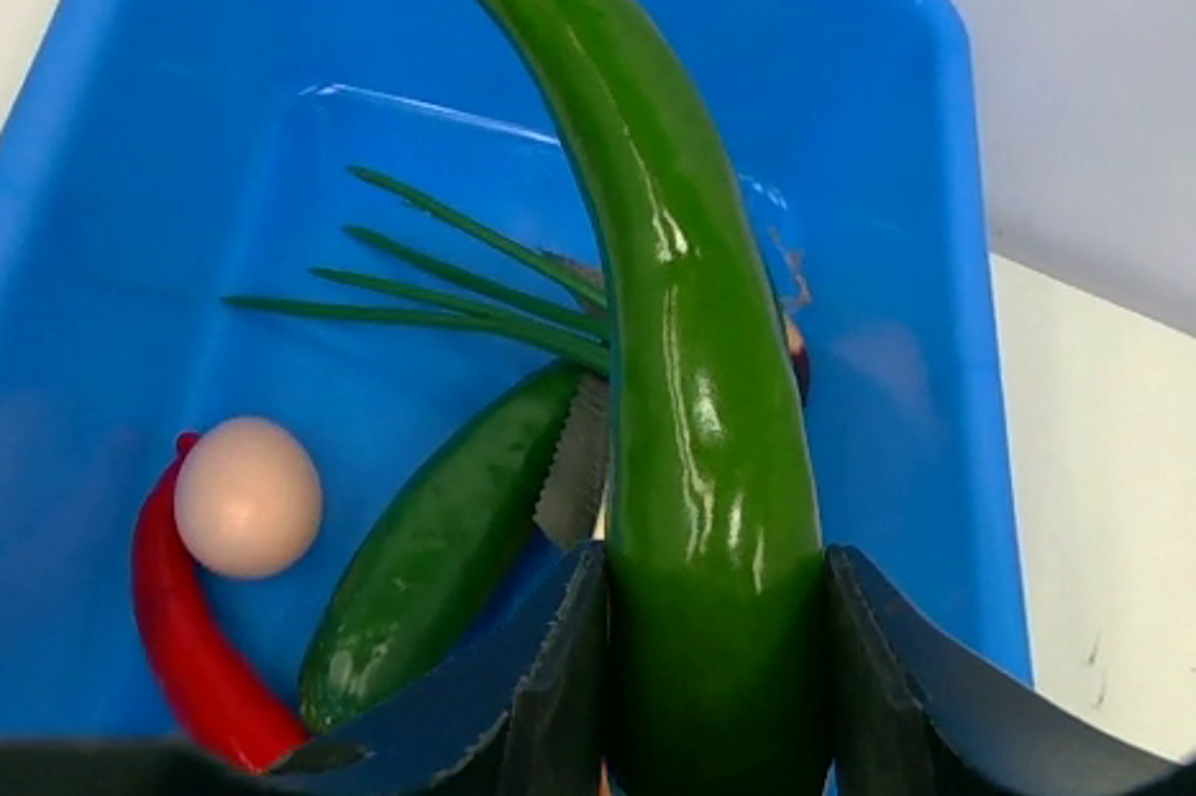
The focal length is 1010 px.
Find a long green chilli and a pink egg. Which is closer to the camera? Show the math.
Long green chilli: at (715, 728), depth ≈ 12.3 cm
Pink egg: at (249, 485), depth ≈ 32.5 cm
Comparison: 12.3 < 32.5
Closer to the camera: long green chilli
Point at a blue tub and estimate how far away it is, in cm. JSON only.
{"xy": [249, 42], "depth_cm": 39.2}
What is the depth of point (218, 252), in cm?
38.9
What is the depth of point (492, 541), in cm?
34.7
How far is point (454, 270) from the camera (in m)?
0.41
